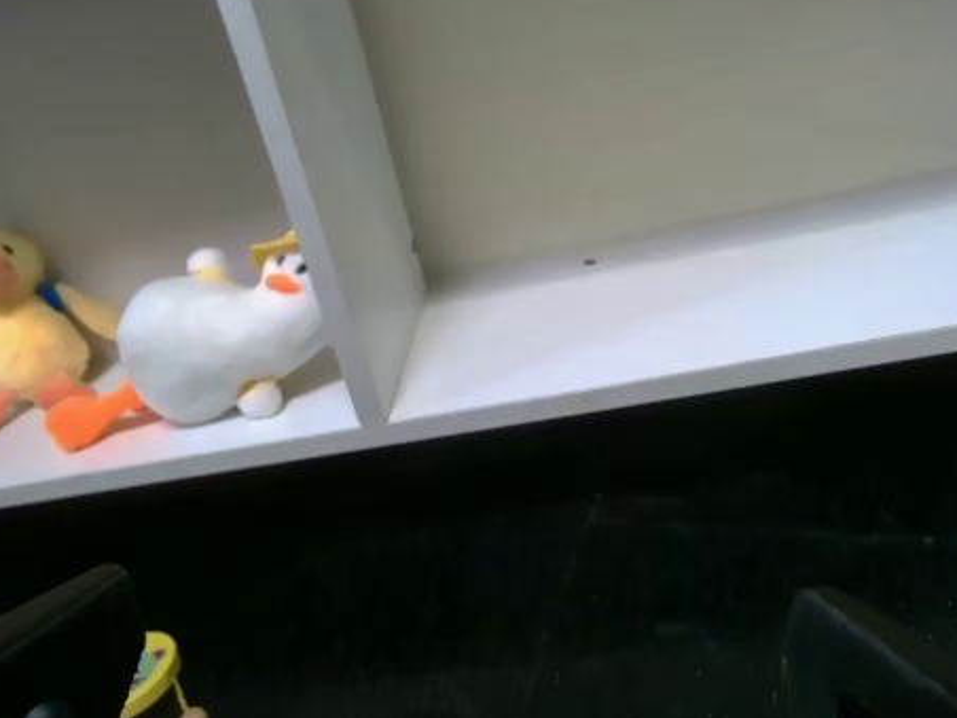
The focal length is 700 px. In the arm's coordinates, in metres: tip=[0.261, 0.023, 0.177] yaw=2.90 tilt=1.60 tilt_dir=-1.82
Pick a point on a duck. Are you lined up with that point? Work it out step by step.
Duck: pixel (15, 333)
Going straight down, the gripper lands: below the image
Offset right in the image ≈ -0.299 m
Offset up in the image ≈ 0.304 m
Image right, in the arm's axes = (cos(yaw), sin(yaw)) = (cos(2.90), sin(2.90)) = (-0.971, 0.239)
Image up, in the arm's axes = (-sin(yaw), cos(yaw)) = (-0.239, -0.971)
Move = offset right · image right + offset up · image up = -0.299 · (-0.971, 0.239) + 0.304 · (-0.239, -0.971) = (0.218, -0.367) m
New position = tip + move = (0.261, 0.023) + (0.218, -0.367) = (0.479, -0.344) m
Distance to move = √(0.218² + (-0.367)²) = 0.427 m
Lined up (within 0.02 m)? 0.427 ≥ 0.02, so no
